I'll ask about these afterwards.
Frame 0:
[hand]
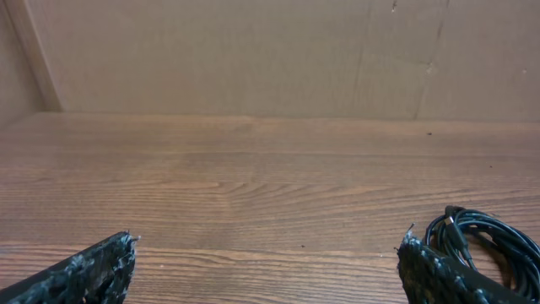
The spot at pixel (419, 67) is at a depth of 56.5 cm.
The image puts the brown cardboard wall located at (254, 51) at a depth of 55.7 cm.
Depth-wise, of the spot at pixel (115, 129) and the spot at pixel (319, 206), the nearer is the spot at pixel (319, 206).
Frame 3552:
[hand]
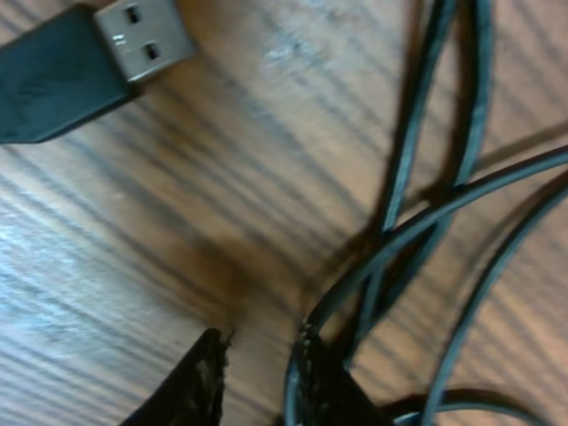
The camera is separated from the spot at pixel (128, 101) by 6.4 cm.
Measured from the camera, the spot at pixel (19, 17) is 6.6 cm away.
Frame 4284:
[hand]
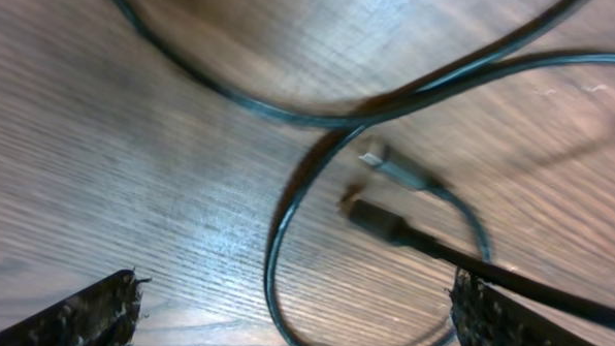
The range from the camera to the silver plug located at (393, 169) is 13.2 cm.
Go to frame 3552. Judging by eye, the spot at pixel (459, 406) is 13.0 cm from the camera.
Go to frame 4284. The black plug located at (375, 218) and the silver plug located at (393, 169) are 2.2 cm apart.
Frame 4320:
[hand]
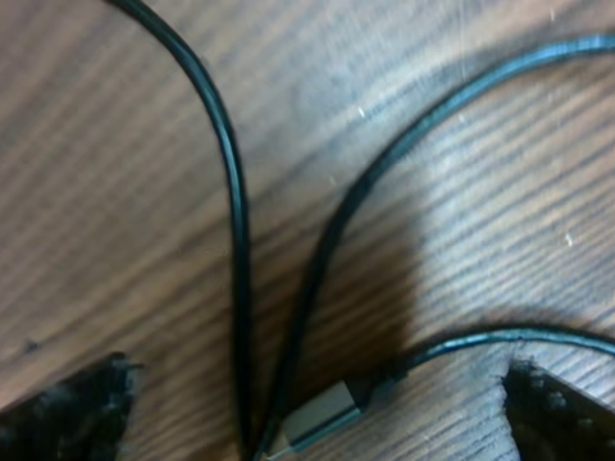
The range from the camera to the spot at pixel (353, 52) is 11.0 cm.
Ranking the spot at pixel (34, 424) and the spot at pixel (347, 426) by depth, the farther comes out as the spot at pixel (347, 426).
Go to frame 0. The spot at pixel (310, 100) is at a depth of 60.5 cm.
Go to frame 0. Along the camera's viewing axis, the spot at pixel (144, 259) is 28.8 cm out.
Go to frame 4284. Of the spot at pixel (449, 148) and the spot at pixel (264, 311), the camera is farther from the spot at pixel (264, 311).
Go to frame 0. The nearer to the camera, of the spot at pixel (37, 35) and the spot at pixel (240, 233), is the spot at pixel (240, 233).
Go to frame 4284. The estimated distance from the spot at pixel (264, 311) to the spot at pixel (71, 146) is 10.5 cm.
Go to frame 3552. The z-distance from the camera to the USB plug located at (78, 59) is 5.8 cm.
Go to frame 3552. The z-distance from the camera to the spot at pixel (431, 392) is 11.9 cm.
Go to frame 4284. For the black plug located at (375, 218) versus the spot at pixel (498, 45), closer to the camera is the spot at pixel (498, 45).
